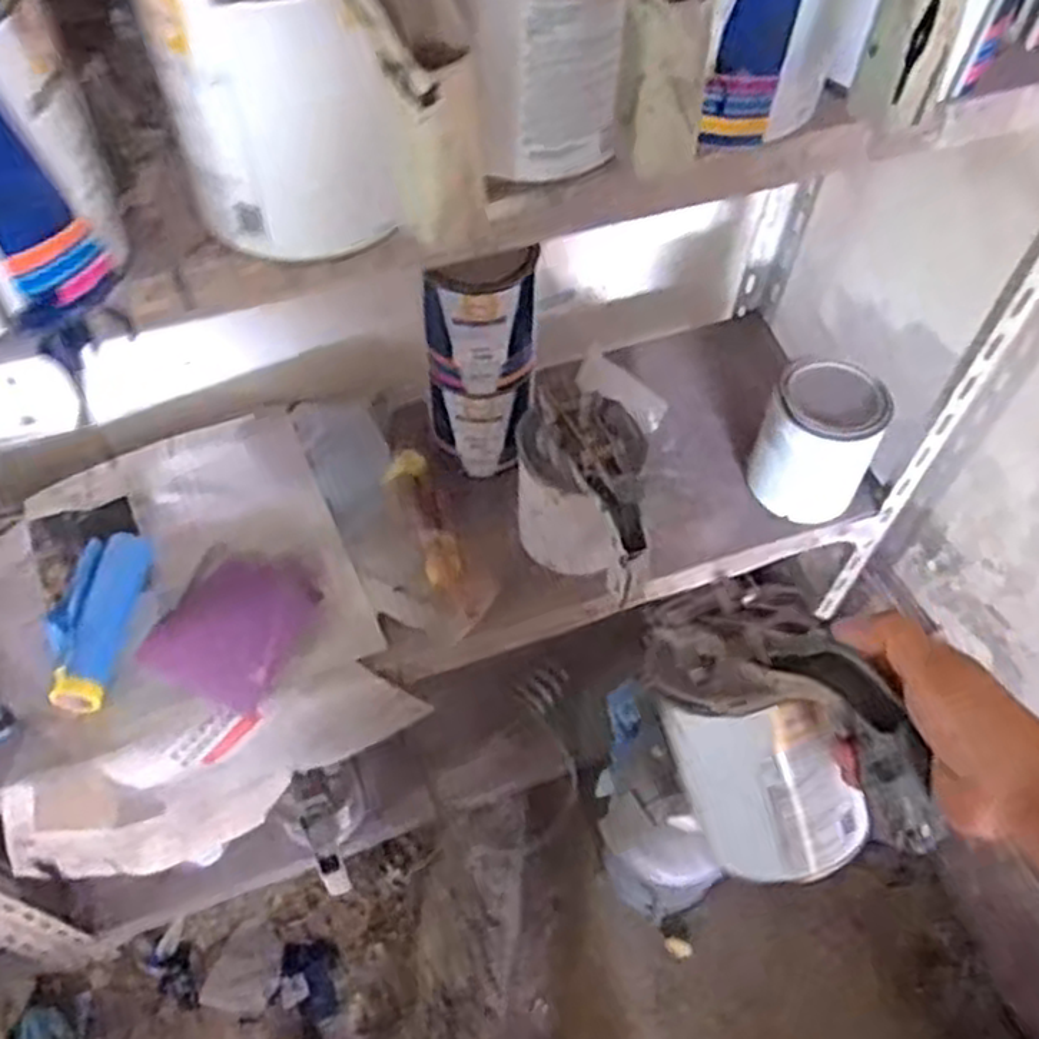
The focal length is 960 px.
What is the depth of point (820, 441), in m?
0.88
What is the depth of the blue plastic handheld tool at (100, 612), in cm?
84.7
